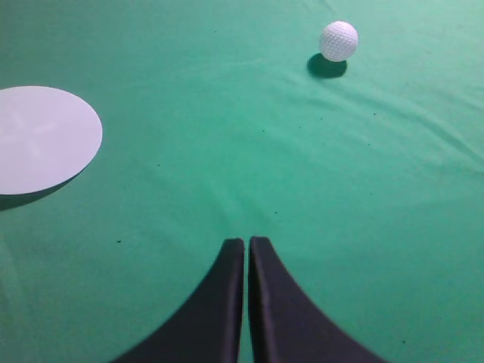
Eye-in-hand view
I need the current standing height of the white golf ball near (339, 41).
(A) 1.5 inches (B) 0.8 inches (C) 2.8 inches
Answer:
A
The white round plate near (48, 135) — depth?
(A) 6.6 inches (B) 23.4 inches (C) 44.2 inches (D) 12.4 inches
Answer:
D
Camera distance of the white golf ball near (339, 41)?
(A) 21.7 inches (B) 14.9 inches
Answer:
B
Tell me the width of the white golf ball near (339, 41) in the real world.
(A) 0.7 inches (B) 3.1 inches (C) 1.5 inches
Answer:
C
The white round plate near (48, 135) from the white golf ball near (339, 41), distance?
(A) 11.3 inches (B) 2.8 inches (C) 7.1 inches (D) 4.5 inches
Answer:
A
